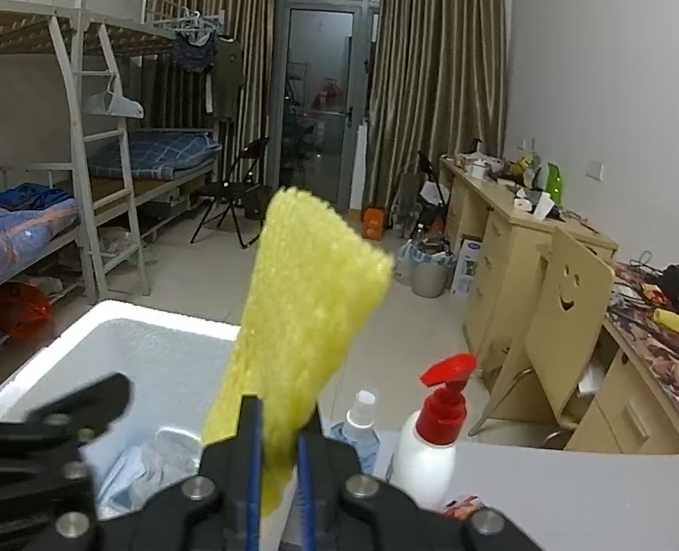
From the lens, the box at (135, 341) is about 0.3 m away.
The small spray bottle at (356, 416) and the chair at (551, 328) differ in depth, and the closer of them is the small spray bottle.
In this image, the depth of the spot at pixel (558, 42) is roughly 2.1 m.
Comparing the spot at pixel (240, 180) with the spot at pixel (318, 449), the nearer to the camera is the spot at pixel (318, 449).
